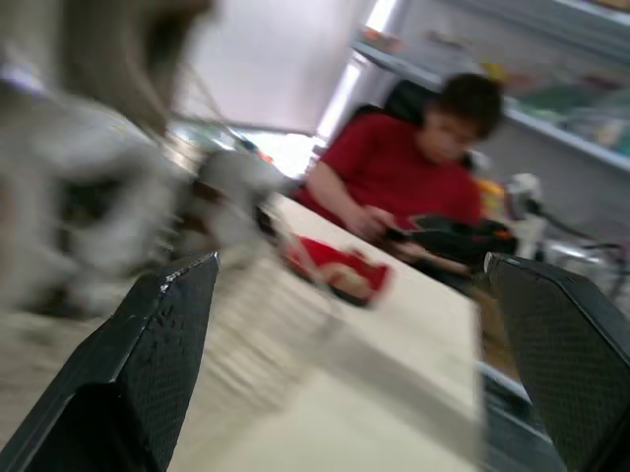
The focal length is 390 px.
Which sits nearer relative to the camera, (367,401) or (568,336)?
(568,336)

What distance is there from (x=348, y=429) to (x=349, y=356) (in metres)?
0.097

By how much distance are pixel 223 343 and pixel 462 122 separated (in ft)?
2.680

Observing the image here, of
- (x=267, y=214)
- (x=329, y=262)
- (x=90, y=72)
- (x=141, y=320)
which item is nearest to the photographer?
(x=141, y=320)

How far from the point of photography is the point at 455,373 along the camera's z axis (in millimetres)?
486

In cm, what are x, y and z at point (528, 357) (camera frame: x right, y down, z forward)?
(4.5, 2.7, 8.2)

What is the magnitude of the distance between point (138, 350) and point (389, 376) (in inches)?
15.72

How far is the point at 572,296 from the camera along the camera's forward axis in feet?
0.228

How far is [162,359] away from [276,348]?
327 millimetres

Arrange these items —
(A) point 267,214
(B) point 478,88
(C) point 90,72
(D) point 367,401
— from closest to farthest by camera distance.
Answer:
(C) point 90,72, (A) point 267,214, (D) point 367,401, (B) point 478,88

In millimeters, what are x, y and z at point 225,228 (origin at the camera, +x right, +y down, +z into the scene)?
(-60, -2, 246)

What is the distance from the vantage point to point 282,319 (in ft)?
1.400

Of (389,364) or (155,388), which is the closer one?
(155,388)

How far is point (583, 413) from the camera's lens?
65 mm

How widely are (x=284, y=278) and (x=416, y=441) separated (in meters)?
0.245

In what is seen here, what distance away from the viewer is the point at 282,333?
40.5 centimetres

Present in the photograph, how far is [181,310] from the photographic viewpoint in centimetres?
7.7

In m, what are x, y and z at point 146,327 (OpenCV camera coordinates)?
(-0.029, 0.016, 0.063)

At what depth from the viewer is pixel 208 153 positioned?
0.269 meters

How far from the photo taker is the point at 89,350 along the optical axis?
0.198 ft

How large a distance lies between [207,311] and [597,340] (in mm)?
79

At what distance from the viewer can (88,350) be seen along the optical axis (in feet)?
0.198
